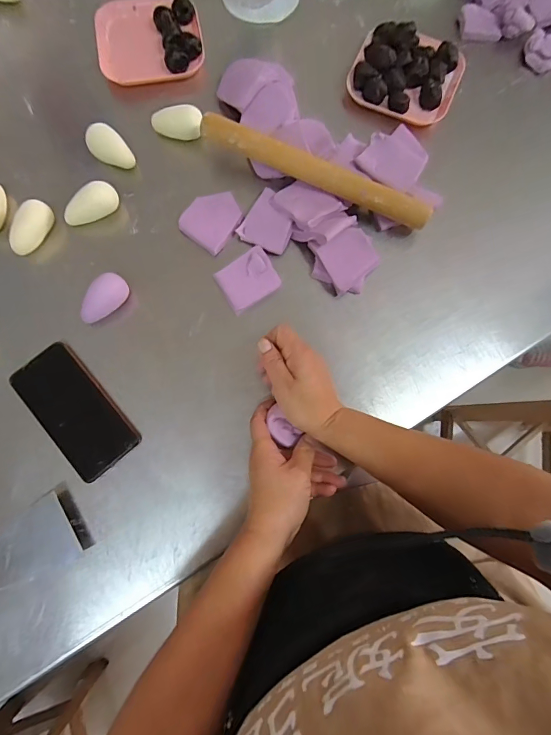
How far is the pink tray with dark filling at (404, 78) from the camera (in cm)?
54.9
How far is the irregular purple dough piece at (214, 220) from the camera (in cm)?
50.1
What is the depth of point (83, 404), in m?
0.444
